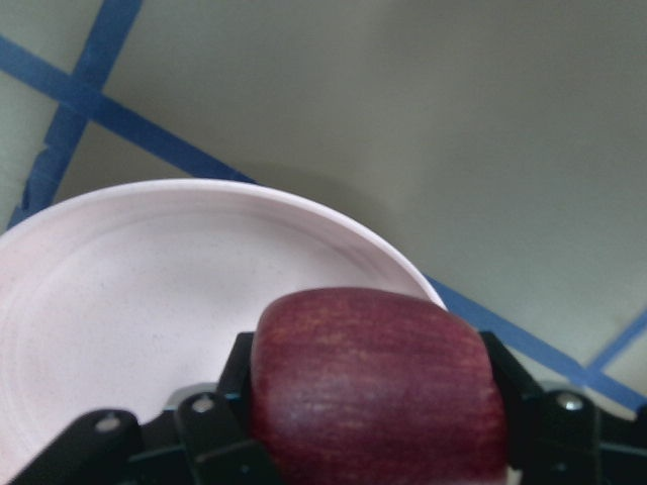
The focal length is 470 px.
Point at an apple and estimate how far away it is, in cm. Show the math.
Location: (376, 393)
Edge pixels: (251, 386), (495, 386)
Apparent span = 495 − 251 = 244 px
Actual span ≈ 6.2 cm
Depth = focal length × actual span / apparent span = 470 × 6.2 / 244 = 11.9 cm
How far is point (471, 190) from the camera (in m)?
0.181
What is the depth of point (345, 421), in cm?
11.0
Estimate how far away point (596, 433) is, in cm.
9.5
